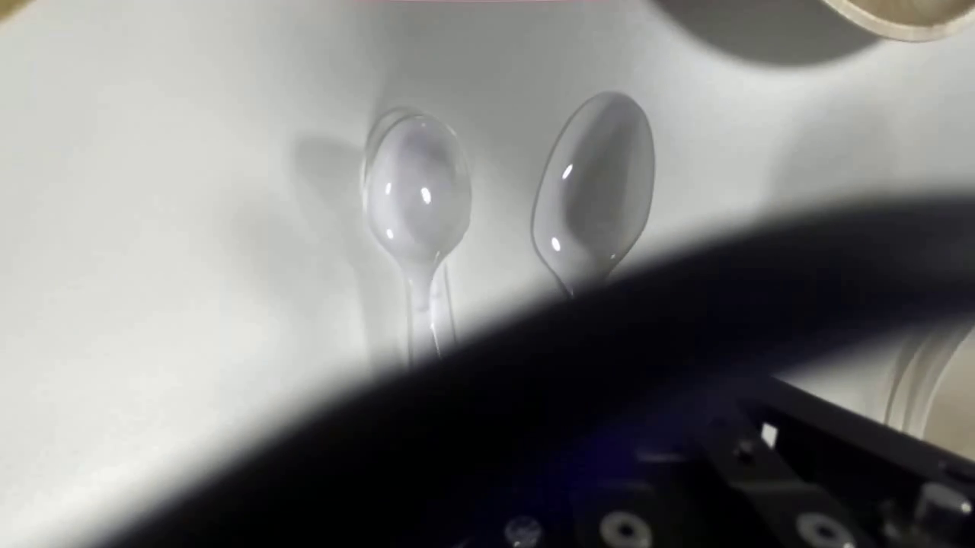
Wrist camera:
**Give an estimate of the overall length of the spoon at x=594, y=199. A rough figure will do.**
9 cm

